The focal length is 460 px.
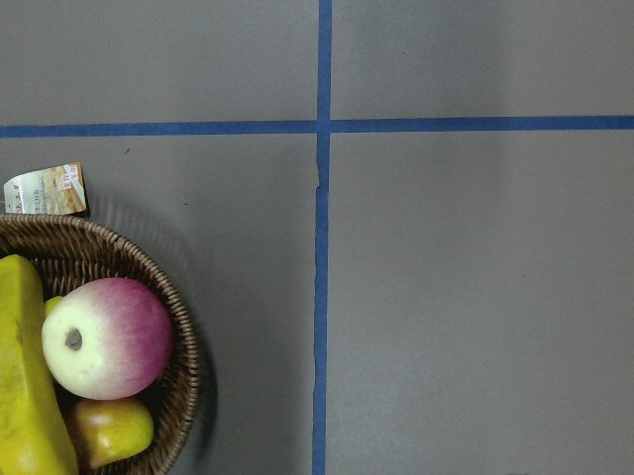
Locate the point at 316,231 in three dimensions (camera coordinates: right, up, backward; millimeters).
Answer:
(-1, 4, -352)

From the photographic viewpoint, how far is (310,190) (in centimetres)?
35.2

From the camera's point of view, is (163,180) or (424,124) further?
(163,180)

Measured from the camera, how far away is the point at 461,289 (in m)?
0.34

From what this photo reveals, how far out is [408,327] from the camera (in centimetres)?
34.6

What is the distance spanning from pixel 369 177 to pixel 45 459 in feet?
0.91

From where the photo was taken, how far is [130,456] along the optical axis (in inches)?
12.89

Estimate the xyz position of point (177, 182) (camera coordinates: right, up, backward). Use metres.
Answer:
(-0.111, 0.042, -0.363)

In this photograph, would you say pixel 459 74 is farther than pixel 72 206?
No

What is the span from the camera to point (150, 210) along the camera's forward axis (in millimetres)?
365

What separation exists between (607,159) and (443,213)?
12.1 centimetres

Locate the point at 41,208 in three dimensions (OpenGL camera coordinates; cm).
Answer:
(-22.1, 2.2, -36.4)

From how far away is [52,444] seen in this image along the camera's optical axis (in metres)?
0.27

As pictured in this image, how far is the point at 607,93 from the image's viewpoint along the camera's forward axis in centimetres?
32.6

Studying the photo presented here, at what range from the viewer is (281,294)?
0.35 meters

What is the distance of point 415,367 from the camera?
346 mm

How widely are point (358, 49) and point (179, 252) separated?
8.22 inches

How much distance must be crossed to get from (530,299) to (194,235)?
0.26 m

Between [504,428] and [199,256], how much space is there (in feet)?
0.87

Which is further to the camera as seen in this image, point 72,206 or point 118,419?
point 72,206

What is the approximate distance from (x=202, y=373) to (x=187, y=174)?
0.16 meters
